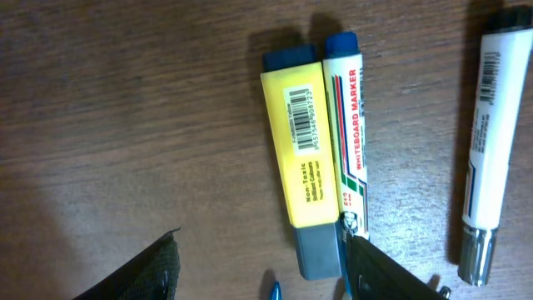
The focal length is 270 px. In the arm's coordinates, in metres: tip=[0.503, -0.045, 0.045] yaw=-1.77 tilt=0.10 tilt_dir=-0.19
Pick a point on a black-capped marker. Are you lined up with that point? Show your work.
Black-capped marker: pixel (488, 132)
Where the gripper would land: (264, 182)
Error right in the image ~ 0.101 m
Error up in the image ~ 0.033 m
Image right, in the arm's axes = (cos(yaw), sin(yaw)) = (cos(-1.77), sin(-1.77)) = (-0.198, -0.980)
Image up, in the arm's axes = (-sin(yaw), cos(yaw)) = (0.980, -0.198)
Move = error right * image right + error up * image up = 0.101 * (-0.198, -0.980) + 0.033 * (0.980, -0.198) = (0.012, -0.106) m
New position = tip + move = (0.503, -0.045) + (0.012, -0.106) = (0.515, -0.151) m
Distance to move = sqrt(0.012**2 + (-0.106)**2) = 0.107 m
Lined up (within 0.02 m)? 0.107 >= 0.02, so no
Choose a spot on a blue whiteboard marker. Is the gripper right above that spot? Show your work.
Blue whiteboard marker: pixel (346, 125)
Where the gripper would land: (264, 182)
Error right in the image ~ 0.036 m
Error up in the image ~ 0.036 m
Image right, in the arm's axes = (cos(yaw), sin(yaw)) = (cos(-1.77), sin(-1.77)) = (-0.198, -0.980)
Image up, in the arm's axes = (-sin(yaw), cos(yaw)) = (0.980, -0.198)
Move = error right * image right + error up * image up = 0.036 * (-0.198, -0.980) + 0.036 * (0.980, -0.198) = (0.028, -0.042) m
New position = tip + move = (0.503, -0.045) + (0.028, -0.042) = (0.531, -0.087) m
Distance to move = sqrt(0.028**2 + (-0.042)**2) = 0.050 m
Lined up (within 0.02 m)? 0.050 >= 0.02, so no
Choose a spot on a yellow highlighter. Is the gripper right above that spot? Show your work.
Yellow highlighter: pixel (304, 167)
Where the gripper would land: (264, 182)
Error right in the image ~ 0.018 m
Error up in the image ~ 0.016 m
Image right, in the arm's axes = (cos(yaw), sin(yaw)) = (cos(-1.77), sin(-1.77)) = (-0.198, -0.980)
Image up, in the arm's axes = (-sin(yaw), cos(yaw)) = (0.980, -0.198)
Move = error right * image right + error up * image up = 0.018 * (-0.198, -0.980) + 0.016 * (0.980, -0.198) = (0.012, -0.021) m
New position = tip + move = (0.503, -0.045) + (0.012, -0.021) = (0.515, -0.066) m
Distance to move = sqrt(0.012**2 + (-0.021)**2) = 0.024 m
Lined up (within 0.02 m)? 0.024 >= 0.02, so no
